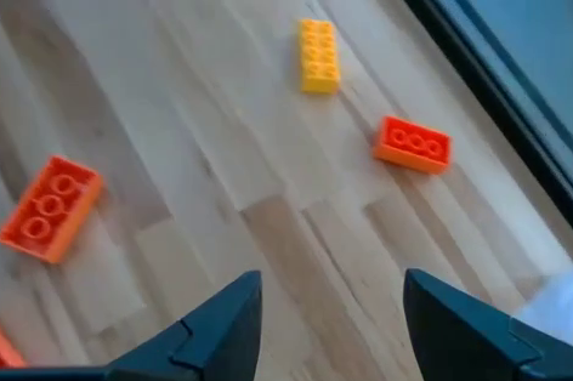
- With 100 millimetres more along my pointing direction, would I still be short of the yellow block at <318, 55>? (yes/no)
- Yes
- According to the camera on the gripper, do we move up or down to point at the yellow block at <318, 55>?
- Up
